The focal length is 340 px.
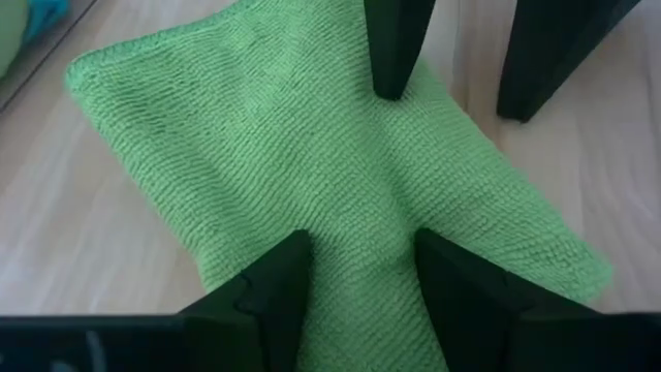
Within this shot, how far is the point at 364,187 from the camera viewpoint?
0.11 meters

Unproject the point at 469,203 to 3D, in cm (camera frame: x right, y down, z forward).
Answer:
(4.3, 0.4, 10.4)

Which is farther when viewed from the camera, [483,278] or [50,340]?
[483,278]

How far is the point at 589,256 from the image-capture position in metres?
0.10

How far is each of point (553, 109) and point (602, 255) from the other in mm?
53

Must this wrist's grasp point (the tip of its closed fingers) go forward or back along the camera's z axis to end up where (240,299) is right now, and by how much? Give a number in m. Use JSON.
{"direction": "back", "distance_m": 0.047}

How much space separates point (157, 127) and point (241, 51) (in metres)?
0.04

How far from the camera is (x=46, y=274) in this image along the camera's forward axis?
0.408ft

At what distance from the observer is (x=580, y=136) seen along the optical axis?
115 mm

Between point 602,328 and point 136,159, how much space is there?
0.406ft

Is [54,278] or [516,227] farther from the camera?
[54,278]

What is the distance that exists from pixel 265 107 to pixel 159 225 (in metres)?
0.06

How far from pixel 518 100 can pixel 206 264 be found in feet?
0.37

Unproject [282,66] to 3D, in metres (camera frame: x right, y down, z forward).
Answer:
(-0.019, -0.046, 0.125)

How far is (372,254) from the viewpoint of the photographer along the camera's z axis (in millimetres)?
100

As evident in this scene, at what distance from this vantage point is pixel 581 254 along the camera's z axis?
98mm

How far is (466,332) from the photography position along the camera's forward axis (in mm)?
75

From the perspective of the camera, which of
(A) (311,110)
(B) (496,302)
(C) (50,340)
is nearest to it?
(C) (50,340)

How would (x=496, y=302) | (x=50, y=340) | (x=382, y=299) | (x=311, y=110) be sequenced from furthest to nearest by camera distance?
(x=311, y=110) > (x=382, y=299) > (x=496, y=302) > (x=50, y=340)

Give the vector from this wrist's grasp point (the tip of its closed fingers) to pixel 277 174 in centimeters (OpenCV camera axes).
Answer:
(-2.9, -2.4, 0.2)

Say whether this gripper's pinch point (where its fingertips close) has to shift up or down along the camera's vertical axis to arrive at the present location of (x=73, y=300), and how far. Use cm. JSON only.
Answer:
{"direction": "down", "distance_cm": 2.1}

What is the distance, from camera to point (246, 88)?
0.412 ft

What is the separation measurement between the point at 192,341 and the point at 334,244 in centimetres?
6.9

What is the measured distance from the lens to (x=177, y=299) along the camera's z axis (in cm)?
11.4

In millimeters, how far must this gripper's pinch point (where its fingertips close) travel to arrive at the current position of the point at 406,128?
43

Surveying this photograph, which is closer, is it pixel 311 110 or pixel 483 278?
pixel 483 278

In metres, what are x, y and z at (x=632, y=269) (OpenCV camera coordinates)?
(0.089, 0.024, 0.099)
